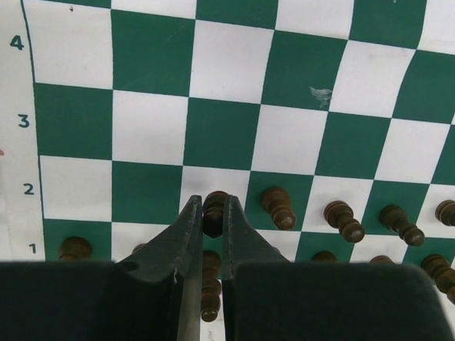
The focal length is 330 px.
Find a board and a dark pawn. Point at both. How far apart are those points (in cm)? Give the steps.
Board: at (348, 87), depth ≈ 17.3 cm
Dark pawn: at (394, 220), depth ≈ 19.5 cm
Offset across the image ≈ 8.1 cm
Depth offset = 19.5 - 17.3 = 2.2 cm
Straight-line distance = √(offset across the image² + depth offset²) = √(8.1² + 2.2²) = 8.4 cm
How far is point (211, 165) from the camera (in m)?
0.181
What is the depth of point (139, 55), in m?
0.157
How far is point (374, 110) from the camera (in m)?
0.179
